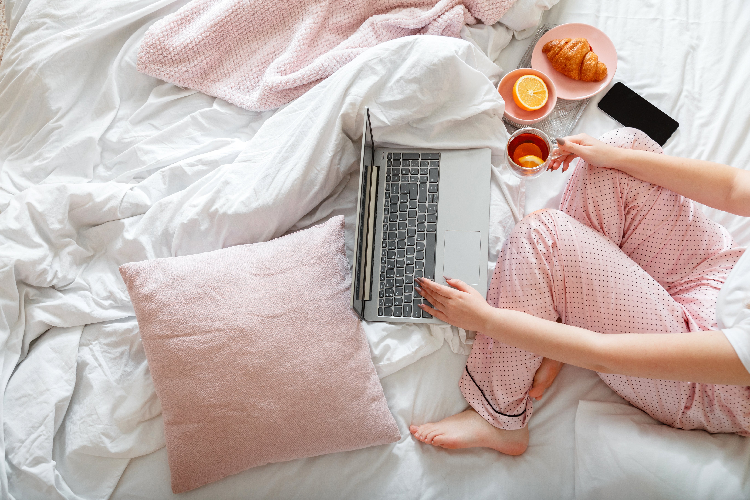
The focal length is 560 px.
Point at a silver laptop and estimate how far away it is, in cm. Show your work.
Location: (418, 226)
Edges: (386, 321), (442, 150)
Span in the image = sqrt((442 - 386)**2 + (321 - 150)**2) = 180 px
Actual span ~ 35.8 cm
Depth = focal length * actual span / span in the image = 560 * 35.8 / 180 = 111.4 cm
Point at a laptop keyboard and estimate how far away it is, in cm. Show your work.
Location: (407, 231)
Edges: (398, 317), (416, 153)
Span in the image = sqrt((416 - 398)**2 + (317 - 153)**2) = 165 px
Actual span ~ 32.9 cm
Depth = focal length * actual span / span in the image = 560 * 32.9 / 165 = 111.7 cm
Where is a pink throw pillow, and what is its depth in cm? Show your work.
Location: (257, 354)
Edges: (167, 259), (347, 448)
Span in the image = sqrt((347 - 167)**2 + (448 - 259)**2) = 261 px
Actual span ~ 46.6 cm
Depth = focal length * actual span / span in the image = 560 * 46.6 / 261 = 100.0 cm
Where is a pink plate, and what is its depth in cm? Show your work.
Location: (570, 83)
Edges: (531, 58), (616, 62)
Span in the image = sqrt((616 - 531)**2 + (62 - 58)**2) = 85 px
Actual span ~ 19.6 cm
Depth = focal length * actual span / span in the image = 560 * 19.6 / 85 = 129.1 cm
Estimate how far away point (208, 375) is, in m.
0.972
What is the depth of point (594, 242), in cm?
104.4
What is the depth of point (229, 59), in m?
1.252
